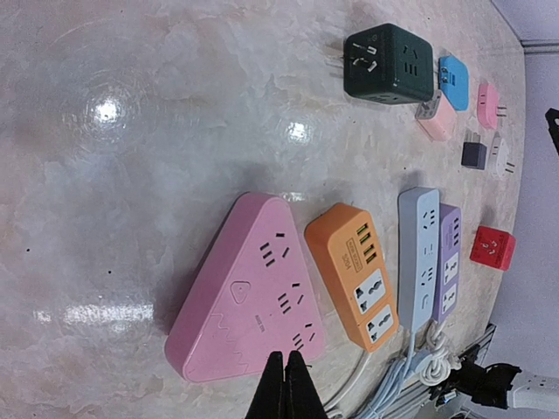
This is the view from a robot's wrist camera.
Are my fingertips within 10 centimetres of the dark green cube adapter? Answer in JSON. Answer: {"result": false}
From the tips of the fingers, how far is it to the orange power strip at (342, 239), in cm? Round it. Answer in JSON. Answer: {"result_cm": 15}
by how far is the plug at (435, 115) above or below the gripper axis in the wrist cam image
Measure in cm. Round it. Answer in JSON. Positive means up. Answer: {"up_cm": 5}
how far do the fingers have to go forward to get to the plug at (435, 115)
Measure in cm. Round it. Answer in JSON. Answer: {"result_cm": 23}
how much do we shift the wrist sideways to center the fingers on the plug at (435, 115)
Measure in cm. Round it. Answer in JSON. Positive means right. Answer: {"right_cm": 16}
